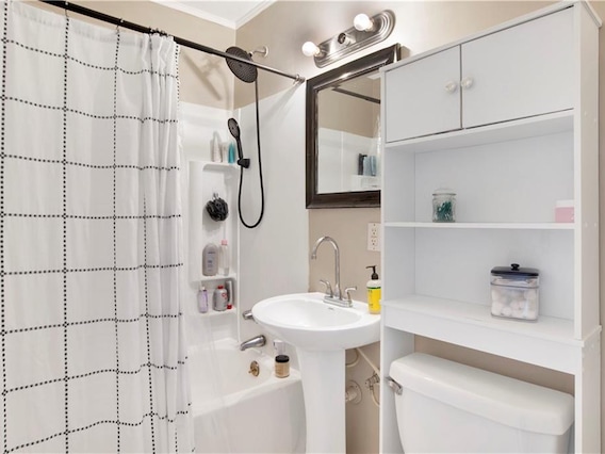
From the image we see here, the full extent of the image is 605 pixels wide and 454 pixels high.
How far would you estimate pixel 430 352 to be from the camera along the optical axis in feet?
4.87

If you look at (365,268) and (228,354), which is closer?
(365,268)

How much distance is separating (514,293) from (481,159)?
1.51ft

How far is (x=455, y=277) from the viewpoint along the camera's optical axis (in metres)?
1.40

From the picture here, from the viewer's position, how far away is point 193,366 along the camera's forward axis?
1553 mm

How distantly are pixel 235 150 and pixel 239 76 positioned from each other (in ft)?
1.68

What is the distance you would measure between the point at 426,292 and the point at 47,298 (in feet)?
4.13

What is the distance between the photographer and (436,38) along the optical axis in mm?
1500

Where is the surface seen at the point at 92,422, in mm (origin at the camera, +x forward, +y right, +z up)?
(1173, -641, -595)

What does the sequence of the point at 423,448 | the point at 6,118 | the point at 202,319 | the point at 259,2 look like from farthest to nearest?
the point at 259,2 > the point at 202,319 > the point at 423,448 > the point at 6,118

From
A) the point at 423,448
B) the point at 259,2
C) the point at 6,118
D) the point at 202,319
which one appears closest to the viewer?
the point at 6,118

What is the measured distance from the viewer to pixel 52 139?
3.64 feet

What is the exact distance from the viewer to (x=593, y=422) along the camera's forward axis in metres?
1.07

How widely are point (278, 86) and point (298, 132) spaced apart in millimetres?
343

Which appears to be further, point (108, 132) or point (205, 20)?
point (205, 20)

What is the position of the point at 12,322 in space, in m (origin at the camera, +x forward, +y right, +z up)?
(1.06, -0.80, -0.26)

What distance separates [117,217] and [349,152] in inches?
41.7

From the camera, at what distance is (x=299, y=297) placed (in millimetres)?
1892

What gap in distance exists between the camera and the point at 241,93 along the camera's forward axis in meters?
2.55

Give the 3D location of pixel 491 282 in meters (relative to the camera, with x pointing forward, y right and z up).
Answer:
(1.20, 0.58, -0.17)

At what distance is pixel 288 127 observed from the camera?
218 cm

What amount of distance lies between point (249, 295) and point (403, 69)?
166cm
